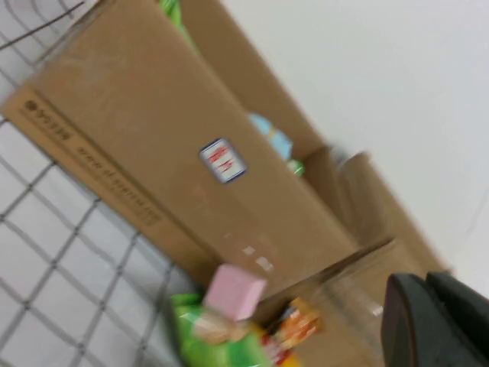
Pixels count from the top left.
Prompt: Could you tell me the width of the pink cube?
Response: 4.6 centimetres

